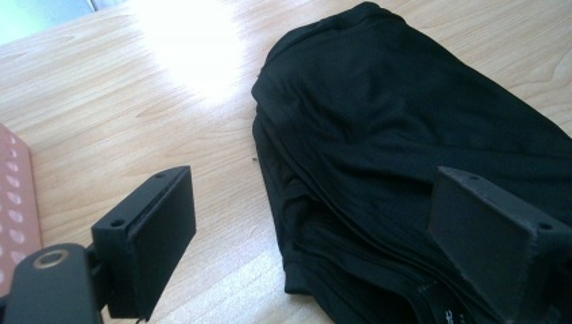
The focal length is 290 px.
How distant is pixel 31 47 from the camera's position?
32.7 cm

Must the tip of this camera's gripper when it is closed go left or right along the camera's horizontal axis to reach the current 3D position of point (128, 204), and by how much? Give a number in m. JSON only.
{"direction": "left", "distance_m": 0.048}

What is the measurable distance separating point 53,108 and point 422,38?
324 mm

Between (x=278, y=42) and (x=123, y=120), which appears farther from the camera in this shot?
(x=123, y=120)

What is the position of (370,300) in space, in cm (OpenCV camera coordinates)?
(4.3, 7.1, 15.0)

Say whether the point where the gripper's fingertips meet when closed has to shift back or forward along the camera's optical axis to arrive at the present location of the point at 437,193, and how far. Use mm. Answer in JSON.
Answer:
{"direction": "back", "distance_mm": 22}

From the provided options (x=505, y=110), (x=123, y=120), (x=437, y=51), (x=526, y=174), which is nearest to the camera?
(x=526, y=174)

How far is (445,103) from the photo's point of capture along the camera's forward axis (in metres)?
0.195

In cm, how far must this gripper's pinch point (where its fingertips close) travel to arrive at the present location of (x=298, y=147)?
8.0

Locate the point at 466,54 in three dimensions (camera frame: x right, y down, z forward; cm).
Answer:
(15.9, -9.5, 25.6)

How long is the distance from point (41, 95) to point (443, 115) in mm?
349

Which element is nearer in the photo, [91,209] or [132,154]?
[91,209]

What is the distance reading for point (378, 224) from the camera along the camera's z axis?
0.520 ft

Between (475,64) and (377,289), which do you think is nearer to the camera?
(377,289)

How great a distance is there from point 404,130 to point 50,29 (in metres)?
0.414

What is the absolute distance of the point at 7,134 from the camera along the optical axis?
21.3 centimetres

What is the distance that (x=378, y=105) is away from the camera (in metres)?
0.193

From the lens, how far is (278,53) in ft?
0.700

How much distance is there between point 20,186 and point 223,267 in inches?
5.92

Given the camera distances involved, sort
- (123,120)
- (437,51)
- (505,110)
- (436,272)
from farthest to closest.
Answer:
(123,120) > (437,51) > (505,110) > (436,272)

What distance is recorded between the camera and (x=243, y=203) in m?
0.193

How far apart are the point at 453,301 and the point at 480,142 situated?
9.8cm

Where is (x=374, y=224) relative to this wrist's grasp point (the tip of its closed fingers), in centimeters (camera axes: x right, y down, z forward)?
(3.8, 2.6, 4.5)

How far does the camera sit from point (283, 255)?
163mm

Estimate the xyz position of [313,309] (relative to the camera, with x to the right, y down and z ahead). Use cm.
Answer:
(1.4, 7.7, 15.3)

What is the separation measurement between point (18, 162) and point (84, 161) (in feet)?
0.127

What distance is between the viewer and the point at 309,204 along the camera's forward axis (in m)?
0.170
